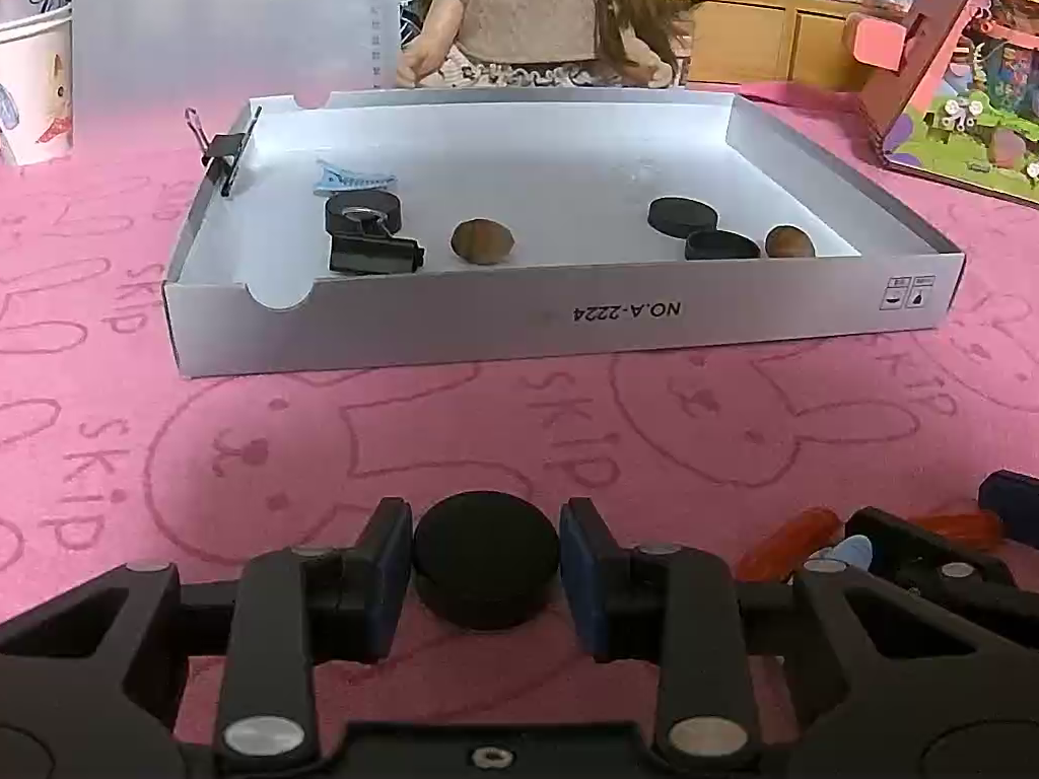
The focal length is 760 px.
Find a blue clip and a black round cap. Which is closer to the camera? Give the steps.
Blue clip: at (348, 180), depth ≈ 36.2 cm
Black round cap: at (488, 558), depth ≈ 16.0 cm
Compare the depths: 16.0 < 36.2
Answer: black round cap
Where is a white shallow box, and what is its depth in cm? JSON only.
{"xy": [525, 324], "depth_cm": 24.5}
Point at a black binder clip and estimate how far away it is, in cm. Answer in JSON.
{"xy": [371, 251], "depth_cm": 28.9}
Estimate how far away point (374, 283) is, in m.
0.229
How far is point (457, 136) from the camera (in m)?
0.428
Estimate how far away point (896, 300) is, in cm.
27.1
